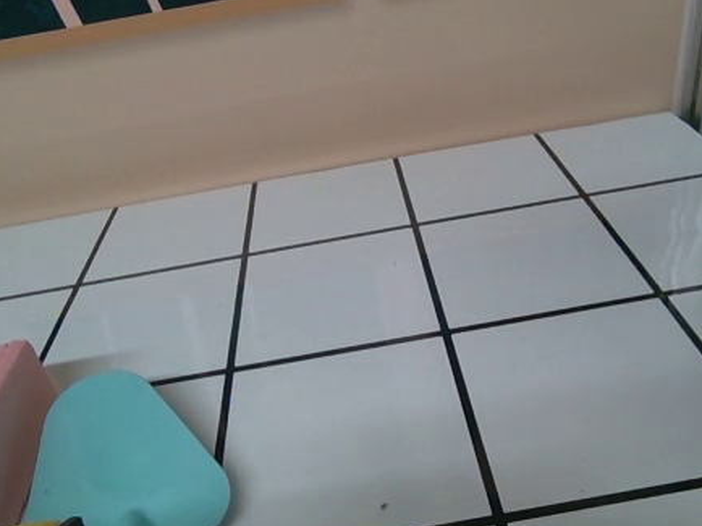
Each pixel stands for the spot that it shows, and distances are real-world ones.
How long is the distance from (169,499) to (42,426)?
75 millimetres

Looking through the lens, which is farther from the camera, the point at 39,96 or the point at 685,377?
the point at 39,96

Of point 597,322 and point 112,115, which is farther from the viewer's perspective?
point 112,115

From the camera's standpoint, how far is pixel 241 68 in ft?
1.495

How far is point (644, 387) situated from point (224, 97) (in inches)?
13.55

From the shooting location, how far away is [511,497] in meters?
0.209

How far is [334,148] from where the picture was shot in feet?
1.587

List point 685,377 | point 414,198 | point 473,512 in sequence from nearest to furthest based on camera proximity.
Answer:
1. point 473,512
2. point 685,377
3. point 414,198

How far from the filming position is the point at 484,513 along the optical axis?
0.674 feet

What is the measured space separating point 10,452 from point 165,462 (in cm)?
5.8

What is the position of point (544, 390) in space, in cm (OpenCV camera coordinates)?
(7.7, 5.1, 24.7)

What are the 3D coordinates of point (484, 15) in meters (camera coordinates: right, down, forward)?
(0.092, -0.168, 0.446)

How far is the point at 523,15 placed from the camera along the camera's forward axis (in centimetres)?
44.8

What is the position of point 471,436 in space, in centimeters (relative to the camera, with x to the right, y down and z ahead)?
(4.6, 6.5, 23.5)

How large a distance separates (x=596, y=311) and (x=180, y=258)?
0.777 feet

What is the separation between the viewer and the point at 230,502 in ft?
0.748

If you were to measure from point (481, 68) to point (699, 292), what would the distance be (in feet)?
0.803

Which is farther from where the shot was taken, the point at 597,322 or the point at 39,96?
the point at 39,96

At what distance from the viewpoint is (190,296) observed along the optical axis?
349 millimetres

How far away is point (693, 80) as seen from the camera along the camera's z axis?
1.528 ft

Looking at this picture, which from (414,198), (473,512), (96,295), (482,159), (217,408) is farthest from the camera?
(482,159)

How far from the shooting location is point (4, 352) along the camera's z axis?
259mm

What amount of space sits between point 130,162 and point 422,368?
1.012 feet
